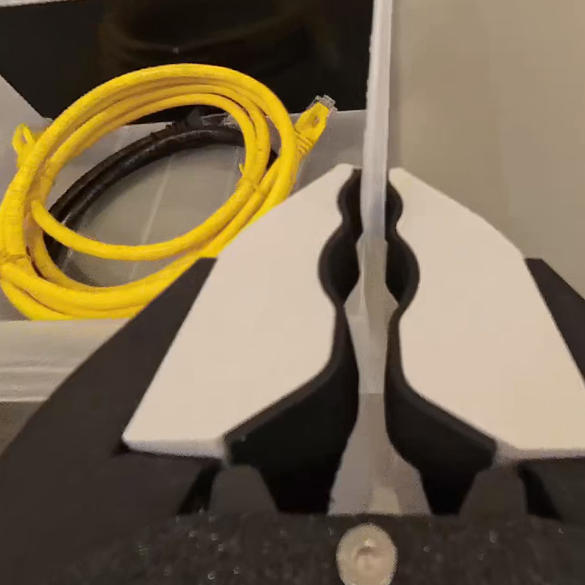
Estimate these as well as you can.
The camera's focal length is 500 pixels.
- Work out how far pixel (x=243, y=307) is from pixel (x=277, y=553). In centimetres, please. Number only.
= 4.0
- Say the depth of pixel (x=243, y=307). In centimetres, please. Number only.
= 8.7
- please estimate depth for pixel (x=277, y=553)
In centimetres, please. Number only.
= 5.5
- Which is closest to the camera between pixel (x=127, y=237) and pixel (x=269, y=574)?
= pixel (x=269, y=574)
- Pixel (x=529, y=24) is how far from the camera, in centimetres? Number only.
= 24.6
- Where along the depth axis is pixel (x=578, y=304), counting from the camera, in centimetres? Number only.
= 7.9
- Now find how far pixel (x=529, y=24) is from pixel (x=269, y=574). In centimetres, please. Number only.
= 29.8
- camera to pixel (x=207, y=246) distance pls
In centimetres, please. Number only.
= 19.8
